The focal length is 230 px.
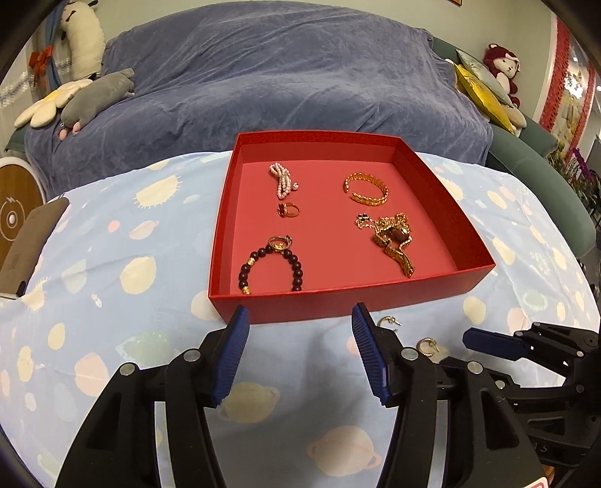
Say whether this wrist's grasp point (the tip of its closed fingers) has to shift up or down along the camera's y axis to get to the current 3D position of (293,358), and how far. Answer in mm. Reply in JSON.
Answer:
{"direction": "down", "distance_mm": 43}

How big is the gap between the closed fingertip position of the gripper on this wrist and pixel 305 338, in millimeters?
50

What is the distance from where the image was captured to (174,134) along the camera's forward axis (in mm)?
622

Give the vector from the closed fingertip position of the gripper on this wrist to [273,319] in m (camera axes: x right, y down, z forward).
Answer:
(-0.021, 0.015, 0.039)

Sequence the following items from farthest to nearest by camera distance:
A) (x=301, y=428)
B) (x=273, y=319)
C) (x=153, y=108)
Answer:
1. (x=153, y=108)
2. (x=273, y=319)
3. (x=301, y=428)

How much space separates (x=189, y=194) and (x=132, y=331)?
0.18 meters

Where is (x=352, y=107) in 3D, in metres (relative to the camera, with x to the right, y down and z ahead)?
(0.173, -0.501, 0.679)

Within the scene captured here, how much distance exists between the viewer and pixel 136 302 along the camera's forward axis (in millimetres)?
171

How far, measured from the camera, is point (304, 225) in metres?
0.24

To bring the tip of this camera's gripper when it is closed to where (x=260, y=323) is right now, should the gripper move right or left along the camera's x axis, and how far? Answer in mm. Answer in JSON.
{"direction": "left", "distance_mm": 32}

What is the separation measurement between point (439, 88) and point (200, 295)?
1408 millimetres

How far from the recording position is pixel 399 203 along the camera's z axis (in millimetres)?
277

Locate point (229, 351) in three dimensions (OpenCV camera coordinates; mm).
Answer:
(-31, 42, 89)

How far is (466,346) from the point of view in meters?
0.14

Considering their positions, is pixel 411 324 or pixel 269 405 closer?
pixel 269 405

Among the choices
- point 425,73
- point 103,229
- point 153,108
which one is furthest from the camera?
point 425,73

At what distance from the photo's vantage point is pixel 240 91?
625mm

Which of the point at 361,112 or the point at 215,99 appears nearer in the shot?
the point at 215,99

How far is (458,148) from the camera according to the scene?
0.80 m

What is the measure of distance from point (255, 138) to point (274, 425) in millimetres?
319

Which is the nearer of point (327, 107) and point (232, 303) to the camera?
point (232, 303)

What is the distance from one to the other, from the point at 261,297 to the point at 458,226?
0.21 metres

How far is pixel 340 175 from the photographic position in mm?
306

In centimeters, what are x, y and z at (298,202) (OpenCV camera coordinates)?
(-0.5, -5.8, 26.6)

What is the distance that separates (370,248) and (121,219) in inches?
12.07

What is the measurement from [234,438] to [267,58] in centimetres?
121.0

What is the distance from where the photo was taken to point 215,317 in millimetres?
174
